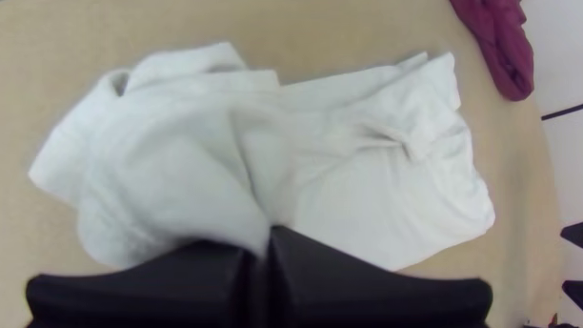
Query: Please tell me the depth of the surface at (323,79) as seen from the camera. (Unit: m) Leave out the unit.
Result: 0.310
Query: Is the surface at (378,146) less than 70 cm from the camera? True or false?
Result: true
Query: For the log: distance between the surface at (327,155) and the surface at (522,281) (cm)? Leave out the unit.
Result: 44.7
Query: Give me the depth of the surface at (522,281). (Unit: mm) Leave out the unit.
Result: 431
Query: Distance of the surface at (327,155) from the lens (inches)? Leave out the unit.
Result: 11.2
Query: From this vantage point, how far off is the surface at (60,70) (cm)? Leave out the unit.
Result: 21.5
